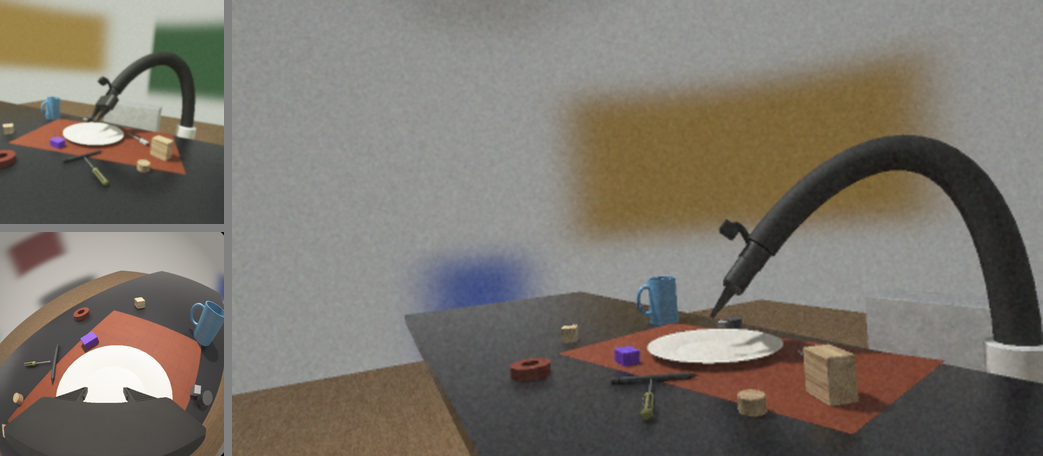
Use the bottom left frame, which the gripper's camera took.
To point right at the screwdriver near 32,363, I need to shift 0.242 metres to the left and 0.004 metres up.
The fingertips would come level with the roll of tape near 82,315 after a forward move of 0.227 metres.
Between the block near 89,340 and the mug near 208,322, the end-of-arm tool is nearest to the block.
